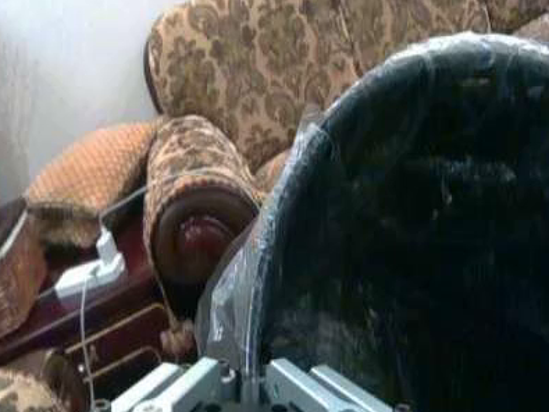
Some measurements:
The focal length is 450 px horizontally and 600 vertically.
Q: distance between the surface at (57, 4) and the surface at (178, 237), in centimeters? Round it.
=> about 110 centimeters
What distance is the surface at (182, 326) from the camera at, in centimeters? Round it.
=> about 127 centimeters
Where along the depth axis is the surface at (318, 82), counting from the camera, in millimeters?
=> about 1760 millimeters
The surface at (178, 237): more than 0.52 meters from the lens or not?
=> yes
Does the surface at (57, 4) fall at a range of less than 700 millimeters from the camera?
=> no
